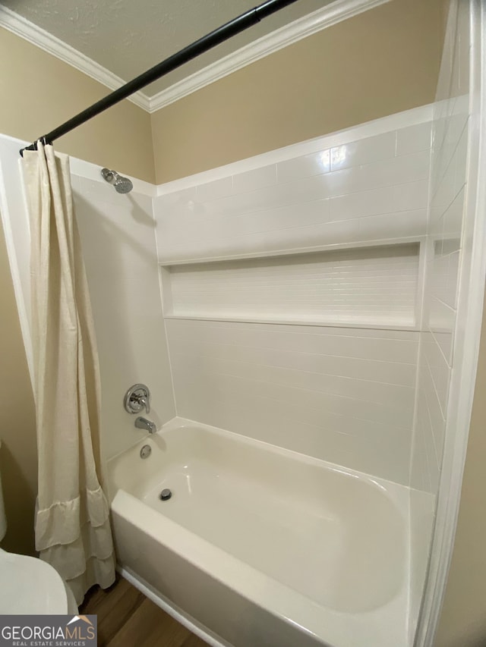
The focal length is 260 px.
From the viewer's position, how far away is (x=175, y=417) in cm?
189

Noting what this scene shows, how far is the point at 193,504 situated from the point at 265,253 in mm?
1486

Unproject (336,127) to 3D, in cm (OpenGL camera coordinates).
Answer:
(40, 85, -113)

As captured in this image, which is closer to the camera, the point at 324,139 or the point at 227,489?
the point at 324,139

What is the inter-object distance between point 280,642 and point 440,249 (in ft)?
4.03

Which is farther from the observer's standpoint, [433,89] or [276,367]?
[276,367]

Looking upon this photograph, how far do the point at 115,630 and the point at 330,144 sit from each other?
221 cm

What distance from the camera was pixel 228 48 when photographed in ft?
4.16

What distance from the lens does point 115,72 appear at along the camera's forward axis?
4.51 feet

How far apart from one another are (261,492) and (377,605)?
0.73 m

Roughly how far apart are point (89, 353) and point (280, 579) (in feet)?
4.11

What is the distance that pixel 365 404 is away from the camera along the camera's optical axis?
4.04 ft

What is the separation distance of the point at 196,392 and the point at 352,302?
114 centimetres

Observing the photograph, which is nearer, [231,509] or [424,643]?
[424,643]

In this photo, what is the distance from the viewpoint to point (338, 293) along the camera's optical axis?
1.27 metres

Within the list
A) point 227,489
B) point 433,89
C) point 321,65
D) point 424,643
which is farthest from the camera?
point 227,489

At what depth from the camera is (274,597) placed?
0.80m

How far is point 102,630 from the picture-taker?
106 cm

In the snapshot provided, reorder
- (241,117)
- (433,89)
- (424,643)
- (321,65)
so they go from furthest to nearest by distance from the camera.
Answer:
(241,117), (321,65), (433,89), (424,643)

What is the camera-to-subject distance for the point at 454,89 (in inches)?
21.6

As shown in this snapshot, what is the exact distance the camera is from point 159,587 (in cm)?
111

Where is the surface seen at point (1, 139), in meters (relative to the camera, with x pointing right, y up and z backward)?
(-0.95, 0.72, -1.03)

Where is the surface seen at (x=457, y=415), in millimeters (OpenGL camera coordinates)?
(343, -147, -418)
